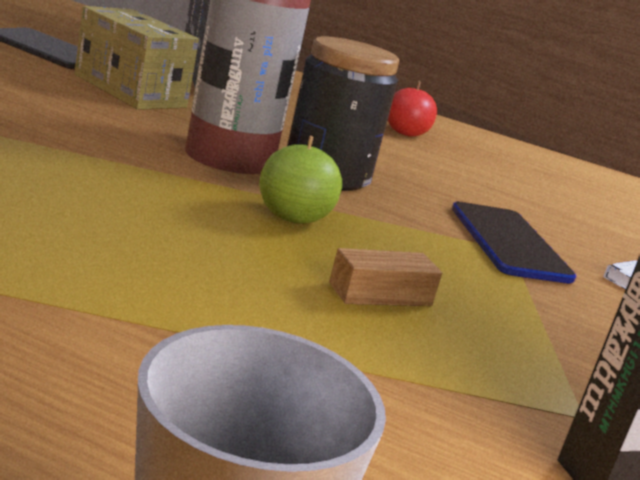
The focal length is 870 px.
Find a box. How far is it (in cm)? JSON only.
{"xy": [135, 58], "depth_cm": 90.2}
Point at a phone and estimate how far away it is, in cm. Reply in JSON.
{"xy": [41, 45], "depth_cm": 103.8}
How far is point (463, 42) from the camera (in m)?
4.588
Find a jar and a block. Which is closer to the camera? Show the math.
Jar: at (345, 105), depth ≈ 78.1 cm
Block: at (384, 277), depth ≈ 60.1 cm
Comparison: 60.1 < 78.1
Answer: block
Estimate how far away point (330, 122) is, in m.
0.788
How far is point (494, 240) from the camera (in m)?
0.763
